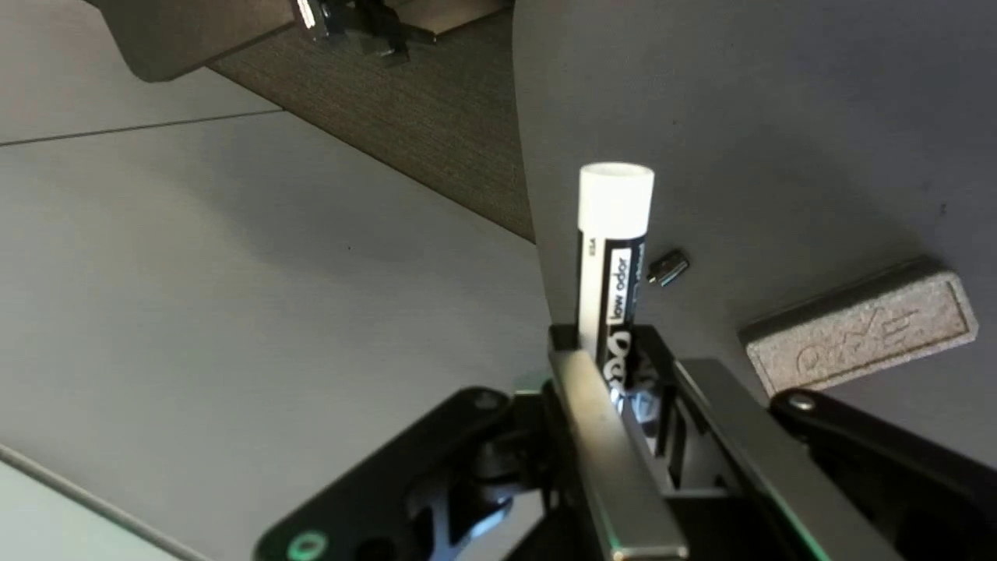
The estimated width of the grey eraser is 56 millimeters.
